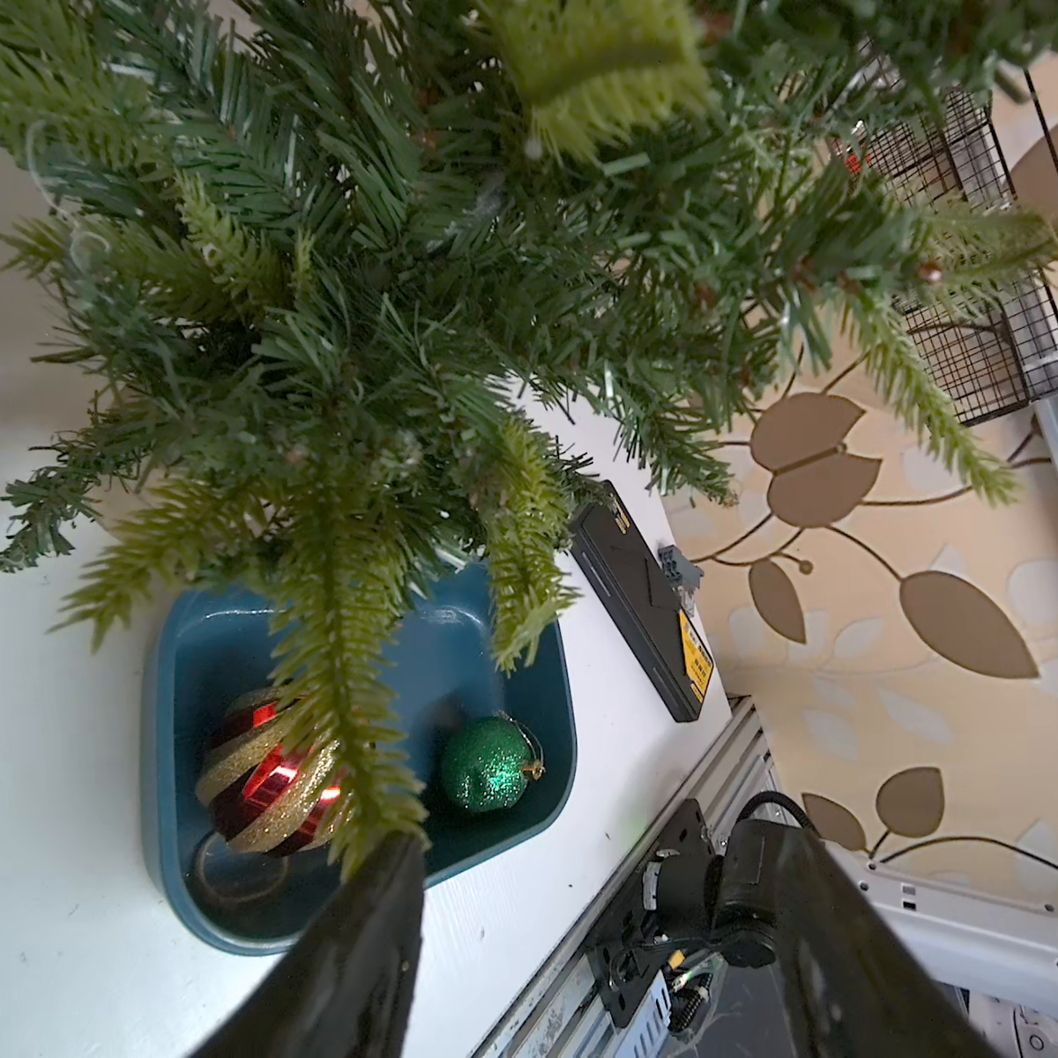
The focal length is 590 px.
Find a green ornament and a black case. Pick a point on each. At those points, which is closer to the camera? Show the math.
Green ornament: at (489, 762), depth ≈ 36.7 cm
Black case: at (618, 563), depth ≈ 58.8 cm
Comparison: 36.7 < 58.8
Closer: green ornament
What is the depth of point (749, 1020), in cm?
57.8
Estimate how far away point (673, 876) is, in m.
0.498
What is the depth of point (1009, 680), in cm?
63.3
